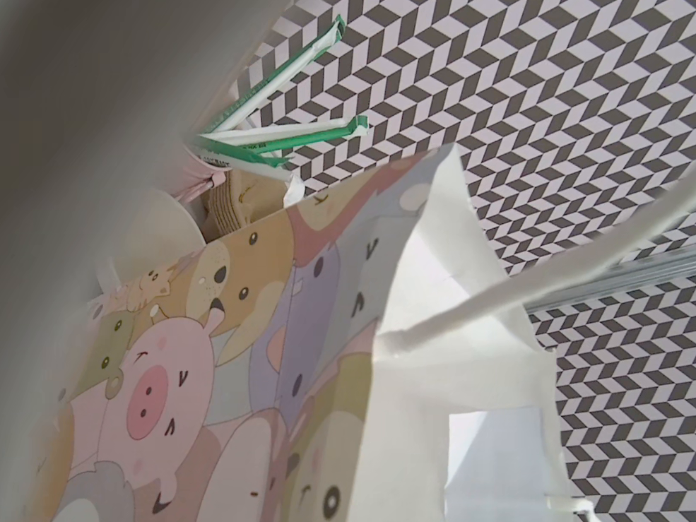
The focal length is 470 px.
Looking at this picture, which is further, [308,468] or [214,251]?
[214,251]

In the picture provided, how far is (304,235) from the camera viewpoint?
14.9cm

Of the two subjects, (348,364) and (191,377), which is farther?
(191,377)

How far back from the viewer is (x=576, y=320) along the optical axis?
933 mm

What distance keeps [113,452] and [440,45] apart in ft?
1.936

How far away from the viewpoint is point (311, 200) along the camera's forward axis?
0.157m

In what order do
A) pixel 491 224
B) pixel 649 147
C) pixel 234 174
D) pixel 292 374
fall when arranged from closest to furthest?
pixel 292 374
pixel 234 174
pixel 649 147
pixel 491 224

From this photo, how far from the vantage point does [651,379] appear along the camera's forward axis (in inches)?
32.89

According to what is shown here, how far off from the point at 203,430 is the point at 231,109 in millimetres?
308

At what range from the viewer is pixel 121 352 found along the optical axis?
0.609ft

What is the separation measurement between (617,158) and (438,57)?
0.983 feet

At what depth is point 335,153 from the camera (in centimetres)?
73.0

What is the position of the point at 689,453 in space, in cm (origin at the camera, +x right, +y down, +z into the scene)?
(51.0, 27.7, 76.7)

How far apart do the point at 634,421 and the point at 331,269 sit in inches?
34.05

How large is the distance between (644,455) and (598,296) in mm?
266

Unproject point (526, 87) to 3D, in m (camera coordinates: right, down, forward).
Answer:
(0.210, -0.191, 0.674)

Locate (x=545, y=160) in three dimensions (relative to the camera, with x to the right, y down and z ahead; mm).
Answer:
(267, -122, 754)

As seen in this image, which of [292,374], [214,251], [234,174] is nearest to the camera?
[292,374]

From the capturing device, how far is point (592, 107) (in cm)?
69.7

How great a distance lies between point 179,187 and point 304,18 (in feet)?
1.028

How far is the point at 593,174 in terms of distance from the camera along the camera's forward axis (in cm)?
77.2

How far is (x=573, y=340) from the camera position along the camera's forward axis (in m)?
0.918

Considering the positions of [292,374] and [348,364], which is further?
[292,374]
